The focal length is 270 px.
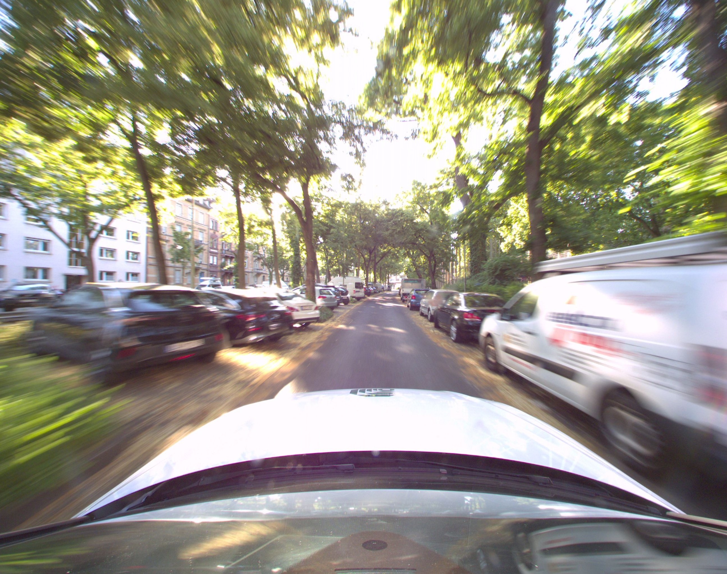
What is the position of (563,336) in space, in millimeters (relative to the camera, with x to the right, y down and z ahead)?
(2267, 593, 3172)

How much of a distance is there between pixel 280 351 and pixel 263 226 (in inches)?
508

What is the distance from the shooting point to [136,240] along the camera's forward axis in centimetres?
3760

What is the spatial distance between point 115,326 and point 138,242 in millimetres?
44197

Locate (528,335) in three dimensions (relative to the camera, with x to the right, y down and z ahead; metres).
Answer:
(2.28, 0.71, 3.88)

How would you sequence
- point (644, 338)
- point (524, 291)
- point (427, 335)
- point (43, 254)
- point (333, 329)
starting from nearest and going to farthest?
point (644, 338) < point (524, 291) < point (427, 335) < point (333, 329) < point (43, 254)

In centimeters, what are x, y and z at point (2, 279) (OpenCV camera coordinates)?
(-3281, -54, 2435)

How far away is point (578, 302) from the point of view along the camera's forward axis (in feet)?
10.1

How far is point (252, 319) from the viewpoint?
622 centimetres

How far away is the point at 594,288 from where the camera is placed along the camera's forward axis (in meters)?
2.90

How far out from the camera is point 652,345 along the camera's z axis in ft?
7.23

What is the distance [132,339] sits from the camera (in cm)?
396

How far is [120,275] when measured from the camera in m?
34.8

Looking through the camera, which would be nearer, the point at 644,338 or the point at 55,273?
the point at 644,338

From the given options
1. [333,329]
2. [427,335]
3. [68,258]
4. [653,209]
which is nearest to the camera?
[653,209]

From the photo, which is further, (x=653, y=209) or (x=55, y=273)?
(x=55, y=273)

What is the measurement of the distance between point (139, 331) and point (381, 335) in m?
6.06

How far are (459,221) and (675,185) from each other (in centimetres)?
810

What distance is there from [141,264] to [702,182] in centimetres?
4995

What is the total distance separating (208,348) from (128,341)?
112 cm

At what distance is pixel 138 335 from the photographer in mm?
4040

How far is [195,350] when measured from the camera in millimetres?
4643

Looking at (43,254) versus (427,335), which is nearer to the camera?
(427,335)
